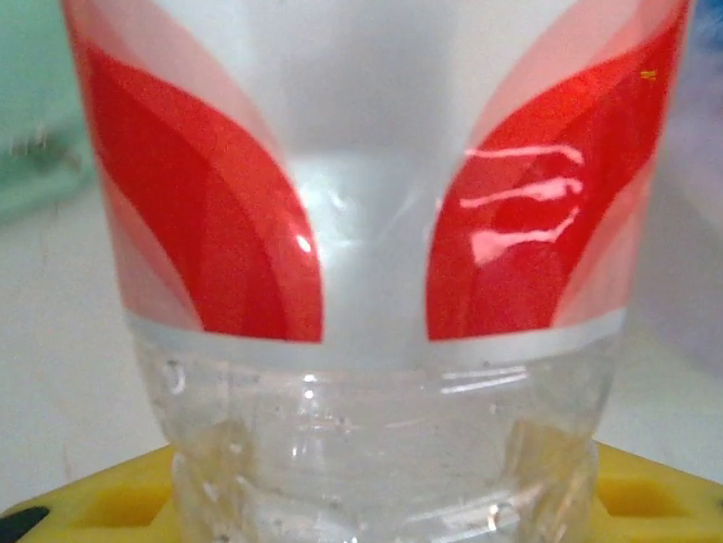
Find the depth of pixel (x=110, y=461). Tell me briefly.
39.1 centimetres.
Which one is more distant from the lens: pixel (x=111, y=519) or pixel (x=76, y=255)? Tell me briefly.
It would be pixel (x=76, y=255).
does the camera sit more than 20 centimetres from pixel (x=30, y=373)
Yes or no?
Yes
